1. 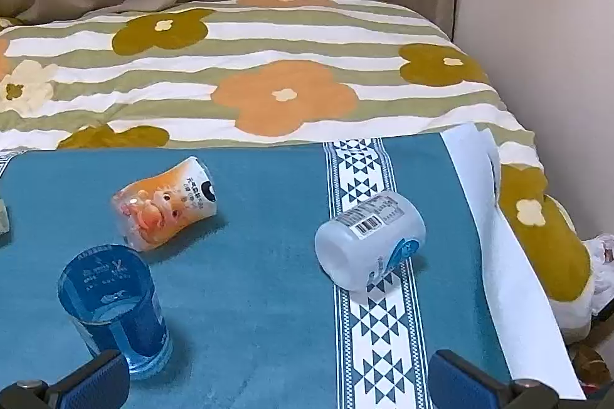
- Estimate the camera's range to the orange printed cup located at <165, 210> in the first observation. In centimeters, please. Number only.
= 38.7
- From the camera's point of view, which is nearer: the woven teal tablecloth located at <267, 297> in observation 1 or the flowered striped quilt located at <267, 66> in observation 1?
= woven teal tablecloth
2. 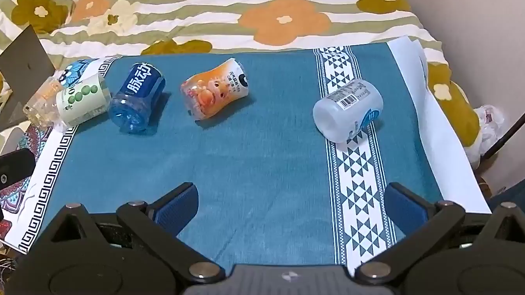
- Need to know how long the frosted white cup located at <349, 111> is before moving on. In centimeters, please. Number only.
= 9.1
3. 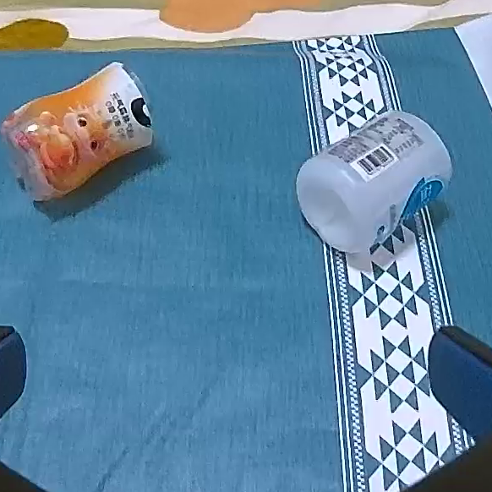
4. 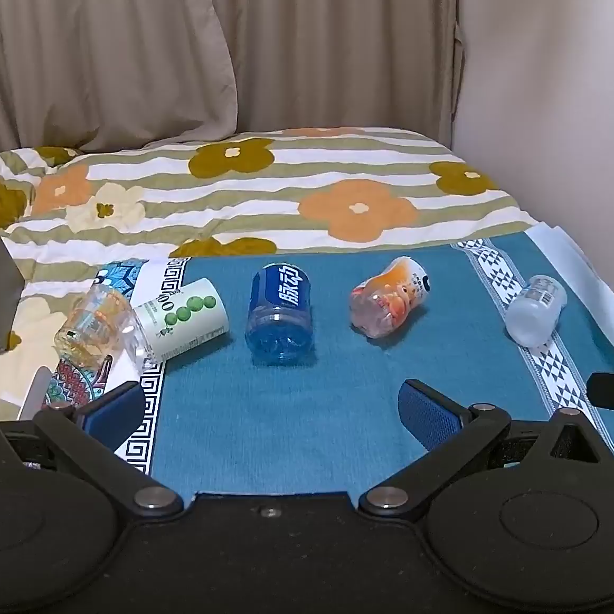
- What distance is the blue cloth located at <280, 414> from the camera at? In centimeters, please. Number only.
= 35.0
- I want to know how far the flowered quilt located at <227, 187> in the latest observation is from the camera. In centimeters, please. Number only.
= 105.1
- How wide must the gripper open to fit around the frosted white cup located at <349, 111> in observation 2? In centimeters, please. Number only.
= 6.0
